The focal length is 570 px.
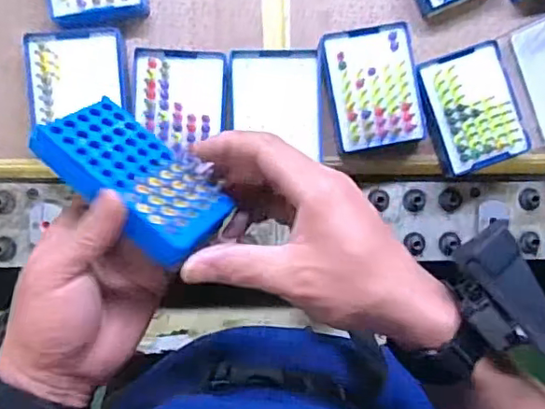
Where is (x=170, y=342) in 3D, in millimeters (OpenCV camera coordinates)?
(-105, 144, 603)

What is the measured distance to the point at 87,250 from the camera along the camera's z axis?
33.0 cm

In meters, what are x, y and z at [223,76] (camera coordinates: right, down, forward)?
(-0.041, -0.111, 0.496)

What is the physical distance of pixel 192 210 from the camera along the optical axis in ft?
1.124

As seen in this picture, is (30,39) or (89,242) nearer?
(89,242)

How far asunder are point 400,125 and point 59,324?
1.039 ft

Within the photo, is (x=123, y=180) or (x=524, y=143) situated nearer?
(x=123, y=180)

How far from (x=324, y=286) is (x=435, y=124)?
0.261 m

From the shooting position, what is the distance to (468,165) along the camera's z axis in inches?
19.71

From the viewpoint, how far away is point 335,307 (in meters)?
0.302

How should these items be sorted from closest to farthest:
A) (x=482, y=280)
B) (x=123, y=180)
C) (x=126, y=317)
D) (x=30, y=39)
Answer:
(x=482, y=280), (x=123, y=180), (x=126, y=317), (x=30, y=39)

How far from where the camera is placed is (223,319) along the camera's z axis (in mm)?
604

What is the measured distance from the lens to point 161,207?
0.336m

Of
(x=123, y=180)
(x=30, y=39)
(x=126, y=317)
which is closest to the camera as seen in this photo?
(x=123, y=180)

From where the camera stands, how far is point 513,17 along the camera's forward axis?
52.0cm

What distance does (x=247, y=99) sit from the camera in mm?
500

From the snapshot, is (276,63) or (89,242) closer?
(89,242)

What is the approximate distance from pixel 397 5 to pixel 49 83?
1.035 feet

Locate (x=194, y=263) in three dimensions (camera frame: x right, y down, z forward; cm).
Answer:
(-4.0, 3.2, 30.4)

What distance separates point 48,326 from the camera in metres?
0.329

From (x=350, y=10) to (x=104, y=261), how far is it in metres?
0.315

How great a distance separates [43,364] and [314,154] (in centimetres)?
27.0

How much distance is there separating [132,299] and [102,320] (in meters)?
0.024
